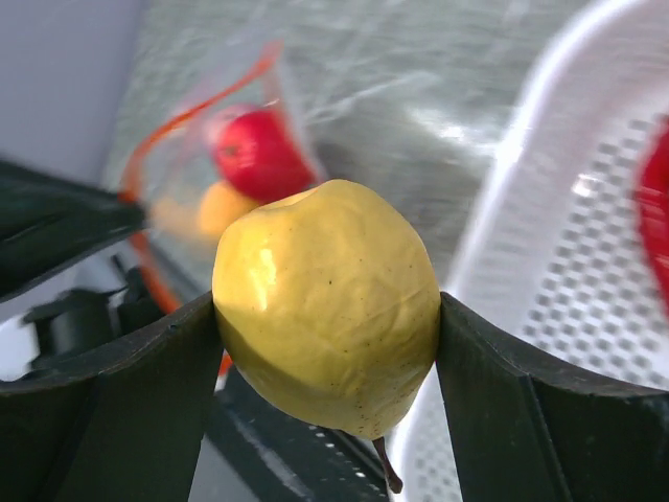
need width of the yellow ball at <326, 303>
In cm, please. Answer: approx. 6.7 cm
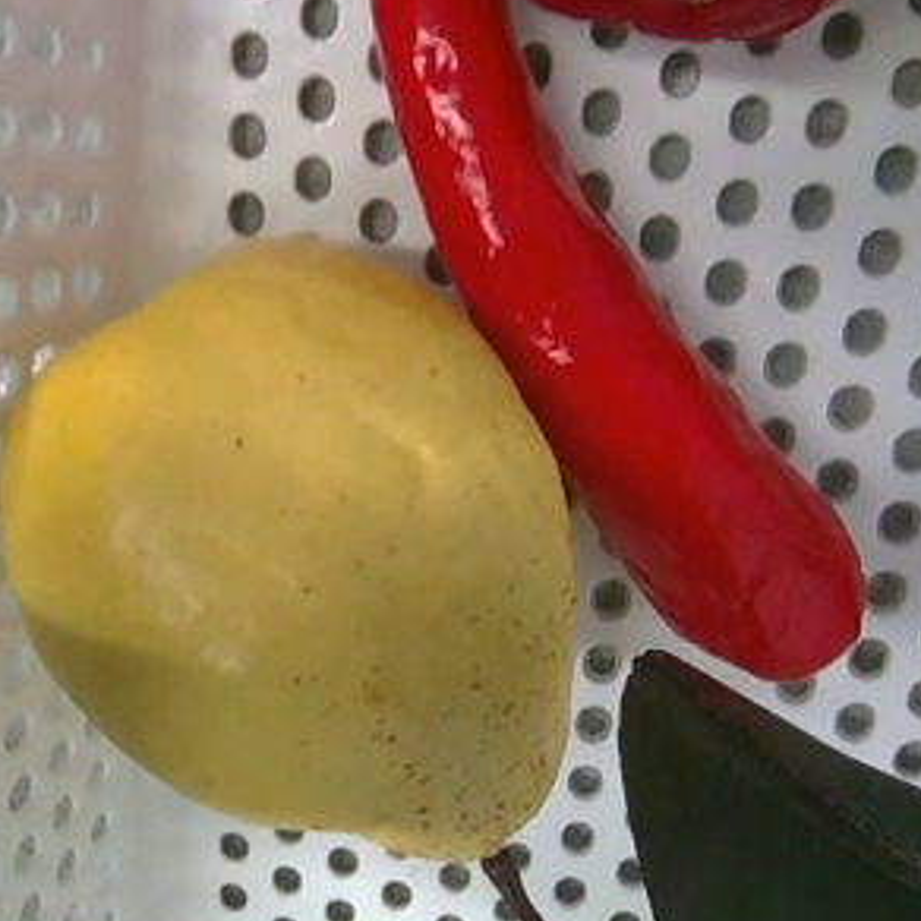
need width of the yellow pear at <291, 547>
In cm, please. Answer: approx. 7.6 cm
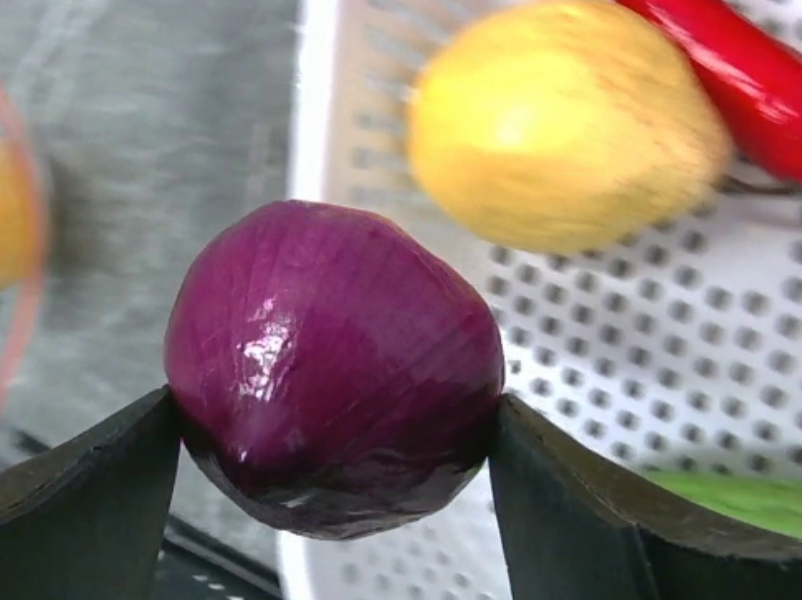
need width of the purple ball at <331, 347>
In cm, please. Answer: approx. 7.0 cm
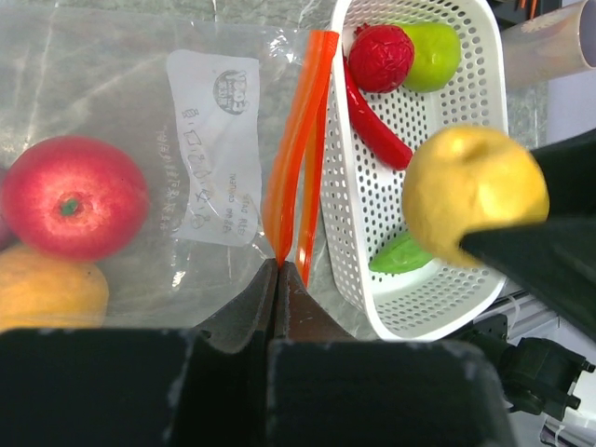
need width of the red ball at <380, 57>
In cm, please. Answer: approx. 6.4 cm
